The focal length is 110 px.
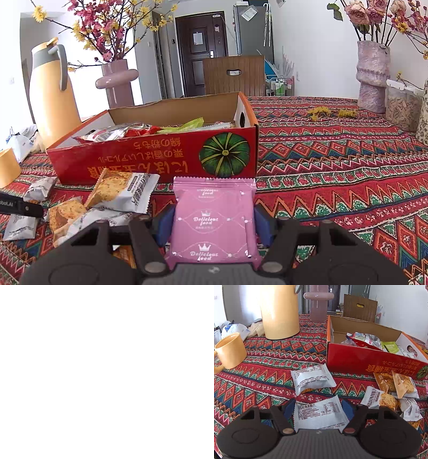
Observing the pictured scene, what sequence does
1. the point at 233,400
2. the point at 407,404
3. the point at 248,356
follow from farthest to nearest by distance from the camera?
1. the point at 248,356
2. the point at 233,400
3. the point at 407,404

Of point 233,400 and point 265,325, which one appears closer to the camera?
point 233,400

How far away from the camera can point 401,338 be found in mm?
334

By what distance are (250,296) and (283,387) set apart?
354.0 centimetres

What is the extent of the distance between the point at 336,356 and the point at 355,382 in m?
0.068

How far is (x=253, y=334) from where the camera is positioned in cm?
36.0

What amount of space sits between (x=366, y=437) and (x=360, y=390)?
0.153 meters

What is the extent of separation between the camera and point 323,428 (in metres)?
0.130

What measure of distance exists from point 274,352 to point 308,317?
1.277ft

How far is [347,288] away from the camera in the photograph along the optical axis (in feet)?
9.915

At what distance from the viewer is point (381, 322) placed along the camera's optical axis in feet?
5.282

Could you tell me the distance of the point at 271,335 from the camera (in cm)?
32.2

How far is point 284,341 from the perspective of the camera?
329 millimetres

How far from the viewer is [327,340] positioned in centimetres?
18.3

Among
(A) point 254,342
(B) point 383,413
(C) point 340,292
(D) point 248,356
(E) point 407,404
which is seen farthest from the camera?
(C) point 340,292

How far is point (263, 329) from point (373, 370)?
41.8cm

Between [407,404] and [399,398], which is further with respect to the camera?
[399,398]

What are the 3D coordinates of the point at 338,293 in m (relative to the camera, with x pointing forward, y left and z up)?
(3.528, -0.742, 3.343)

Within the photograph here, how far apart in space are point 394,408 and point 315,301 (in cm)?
50.5

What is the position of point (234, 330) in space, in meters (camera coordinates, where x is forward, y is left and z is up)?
(0.271, 0.318, 0.155)

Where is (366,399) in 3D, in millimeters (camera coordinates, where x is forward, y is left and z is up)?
(164, -78, -46)

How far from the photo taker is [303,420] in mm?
142

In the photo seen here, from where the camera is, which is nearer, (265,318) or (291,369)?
(291,369)
